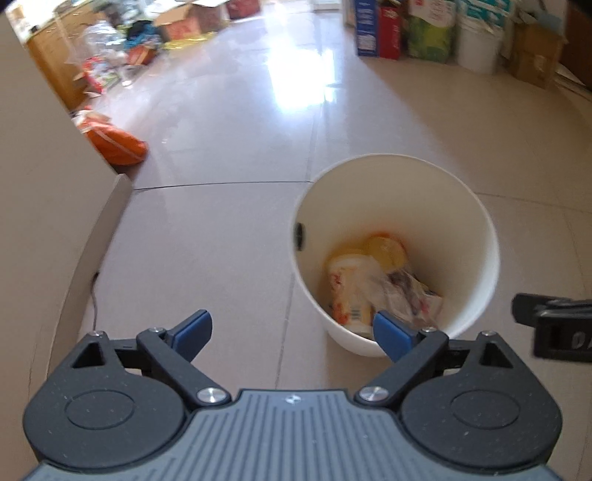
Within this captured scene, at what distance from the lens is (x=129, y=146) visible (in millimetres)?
729

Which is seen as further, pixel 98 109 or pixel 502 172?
pixel 98 109

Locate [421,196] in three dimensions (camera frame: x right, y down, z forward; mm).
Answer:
(165, -69, 322)

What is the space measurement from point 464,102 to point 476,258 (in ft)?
2.671

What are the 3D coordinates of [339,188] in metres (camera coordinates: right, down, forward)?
(0.058, -0.078, 0.339)

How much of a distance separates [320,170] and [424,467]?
2.130ft

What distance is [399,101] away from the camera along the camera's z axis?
75.6 cm

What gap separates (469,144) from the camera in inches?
24.96

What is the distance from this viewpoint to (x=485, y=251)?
0.251 meters

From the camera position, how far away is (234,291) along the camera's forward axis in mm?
520

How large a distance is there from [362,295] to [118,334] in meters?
0.516

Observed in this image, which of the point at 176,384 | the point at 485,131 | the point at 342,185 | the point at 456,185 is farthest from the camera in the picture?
the point at 485,131

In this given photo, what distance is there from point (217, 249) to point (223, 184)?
0.623ft

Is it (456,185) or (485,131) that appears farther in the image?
(485,131)

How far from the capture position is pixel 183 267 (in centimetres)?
56.1

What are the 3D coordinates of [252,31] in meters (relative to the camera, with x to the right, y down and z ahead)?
(-0.267, -1.415, 1.355)

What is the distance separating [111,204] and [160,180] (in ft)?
0.534

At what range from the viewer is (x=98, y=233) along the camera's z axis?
601mm

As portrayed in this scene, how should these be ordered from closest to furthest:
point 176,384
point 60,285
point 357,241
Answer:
point 176,384 → point 357,241 → point 60,285

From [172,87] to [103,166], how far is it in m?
0.710

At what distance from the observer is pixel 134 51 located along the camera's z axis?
1305mm

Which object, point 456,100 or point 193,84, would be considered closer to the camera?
point 456,100

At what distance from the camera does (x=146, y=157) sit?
0.792 metres
